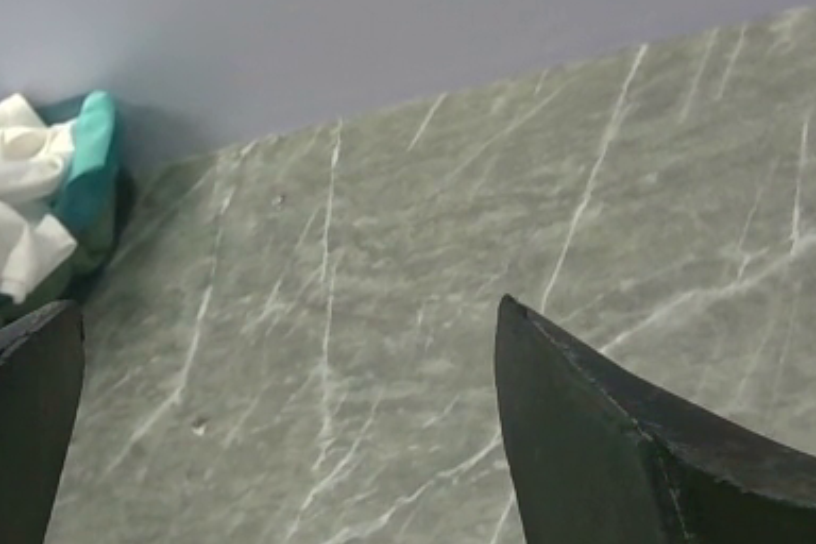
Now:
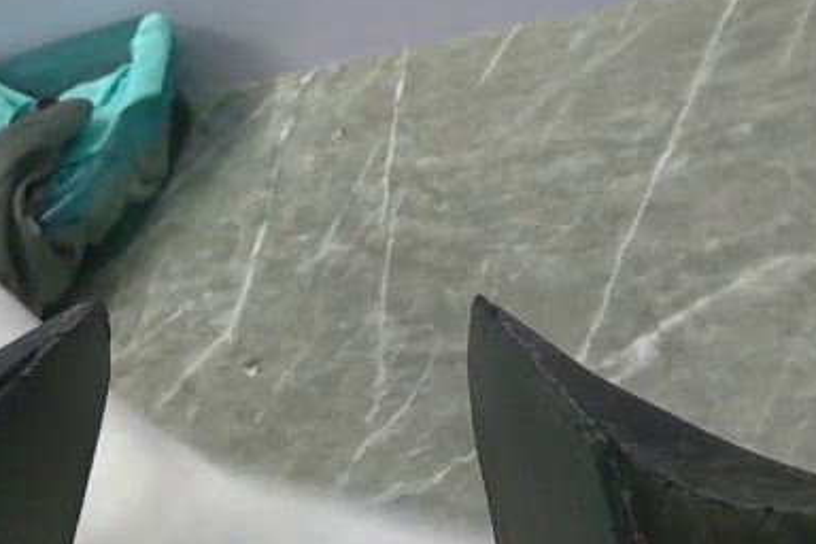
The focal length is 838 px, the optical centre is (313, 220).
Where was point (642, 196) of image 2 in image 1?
[563, 244]
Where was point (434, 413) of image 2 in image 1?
[378, 458]
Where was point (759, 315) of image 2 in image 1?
[672, 346]
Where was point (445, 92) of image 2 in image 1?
[378, 157]
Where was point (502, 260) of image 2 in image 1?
[437, 309]
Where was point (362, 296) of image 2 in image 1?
[305, 351]
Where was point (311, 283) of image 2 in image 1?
[256, 342]
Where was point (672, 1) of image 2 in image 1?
[581, 67]
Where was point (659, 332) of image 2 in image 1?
hidden
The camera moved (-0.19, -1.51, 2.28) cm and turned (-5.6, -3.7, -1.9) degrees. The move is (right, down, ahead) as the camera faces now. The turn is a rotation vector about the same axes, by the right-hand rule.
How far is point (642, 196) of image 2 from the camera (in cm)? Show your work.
Same point in image 1: (563, 244)
Lens distortion: small
Without the rotation = (563, 244) rotated by (5.6, 3.7, 1.9) degrees = (624, 171)
Shift in y = 171 - 196 = -25 px
Pixels from centre = 171 - 220 = -49 px
Depth = (focal length * move down - pixels from centre * move ahead) / shift = (838 * (-1.51) - (-49) * 2.28) / (-25) = (-1265.38 - (-111.72)) / (-25) = -1153.66 / (-25) = 46.1 cm
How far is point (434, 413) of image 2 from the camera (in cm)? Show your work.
Same point in image 1: (378, 458)
Lens distortion: small
Without the rotation = (378, 458) rotated by (5.6, 3.7, 1.9) degrees = (424, 376)
Shift in y = 376 - 413 = -37 px
Pixels from centre = 376 - 220 = 156 px
Depth = (focal length * move down - pixels from centre * move ahead) / shift = (838 * (-1.51) - 156 * 2.28) / (-37) = (-1265.38 - 355.68) / (-37) = -1621.06 / (-37) = 43.8 cm
